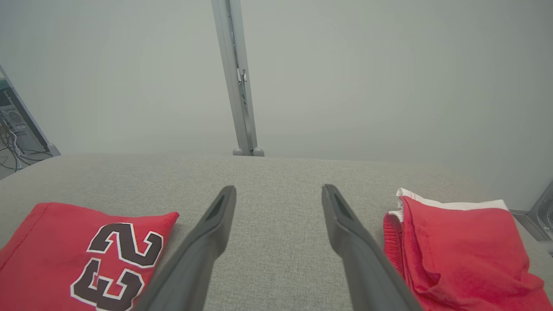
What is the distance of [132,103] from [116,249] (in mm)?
742

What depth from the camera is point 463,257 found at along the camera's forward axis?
19.7 centimetres

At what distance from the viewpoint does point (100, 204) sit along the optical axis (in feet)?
1.16

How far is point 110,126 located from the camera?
0.86 meters

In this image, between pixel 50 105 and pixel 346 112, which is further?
pixel 50 105

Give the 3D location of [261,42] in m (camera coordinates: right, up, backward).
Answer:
(-0.041, 0.365, -0.600)

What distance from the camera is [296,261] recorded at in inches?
9.64

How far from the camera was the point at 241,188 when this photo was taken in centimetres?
36.7

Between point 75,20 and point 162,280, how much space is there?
100.5 centimetres

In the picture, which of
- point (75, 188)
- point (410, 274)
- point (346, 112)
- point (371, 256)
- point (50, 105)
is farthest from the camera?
point (50, 105)

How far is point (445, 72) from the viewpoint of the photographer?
1.790 feet

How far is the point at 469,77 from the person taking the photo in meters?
0.54

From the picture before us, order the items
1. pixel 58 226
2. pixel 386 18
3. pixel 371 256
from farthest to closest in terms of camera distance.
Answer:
pixel 386 18, pixel 58 226, pixel 371 256

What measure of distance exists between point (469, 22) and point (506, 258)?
58.4 centimetres

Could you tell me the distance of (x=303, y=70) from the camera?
2.020 feet

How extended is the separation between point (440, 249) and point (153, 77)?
861 millimetres

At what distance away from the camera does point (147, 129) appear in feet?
2.72

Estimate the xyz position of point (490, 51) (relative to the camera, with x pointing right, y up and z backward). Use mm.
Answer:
(532, 299, -500)

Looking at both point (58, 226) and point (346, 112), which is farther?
point (346, 112)

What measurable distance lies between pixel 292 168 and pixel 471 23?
1.835 ft

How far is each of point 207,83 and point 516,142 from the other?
3.121ft

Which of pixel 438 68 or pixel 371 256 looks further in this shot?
pixel 438 68

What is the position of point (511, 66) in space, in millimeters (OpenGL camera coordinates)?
(596, 267, -504)
